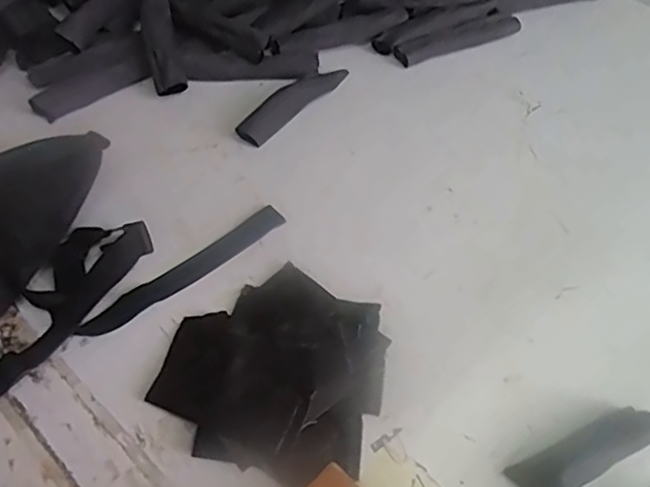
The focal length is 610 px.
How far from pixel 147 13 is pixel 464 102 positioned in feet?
1.201

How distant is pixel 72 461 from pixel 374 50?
0.518 m

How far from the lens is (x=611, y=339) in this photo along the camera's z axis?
487mm

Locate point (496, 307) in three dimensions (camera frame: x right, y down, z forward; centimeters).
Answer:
(14.2, 5.3, 50.7)

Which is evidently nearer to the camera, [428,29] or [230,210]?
[230,210]

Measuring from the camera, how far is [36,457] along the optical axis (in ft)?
1.391

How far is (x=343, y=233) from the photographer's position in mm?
541

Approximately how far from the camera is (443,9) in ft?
2.312

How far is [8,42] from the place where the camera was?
0.665 meters

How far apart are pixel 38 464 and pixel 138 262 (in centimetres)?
17.1

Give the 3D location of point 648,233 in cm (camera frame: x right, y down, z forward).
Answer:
(29.6, -0.9, 56.3)

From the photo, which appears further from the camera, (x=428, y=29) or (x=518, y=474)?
(x=428, y=29)

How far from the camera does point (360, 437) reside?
43.4 centimetres

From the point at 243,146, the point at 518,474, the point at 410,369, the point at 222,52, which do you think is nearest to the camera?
the point at 518,474

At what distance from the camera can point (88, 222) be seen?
53.6cm

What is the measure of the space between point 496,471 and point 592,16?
0.573m

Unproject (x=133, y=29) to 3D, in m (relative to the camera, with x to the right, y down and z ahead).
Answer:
(-0.217, -0.242, 0.685)

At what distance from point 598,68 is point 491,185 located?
0.244 meters

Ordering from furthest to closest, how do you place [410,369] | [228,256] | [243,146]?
[243,146] → [228,256] → [410,369]

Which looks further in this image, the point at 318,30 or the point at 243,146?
the point at 318,30

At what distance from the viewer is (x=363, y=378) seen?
454 mm

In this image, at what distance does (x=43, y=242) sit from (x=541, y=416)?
40.9cm

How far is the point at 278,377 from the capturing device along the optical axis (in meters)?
0.449
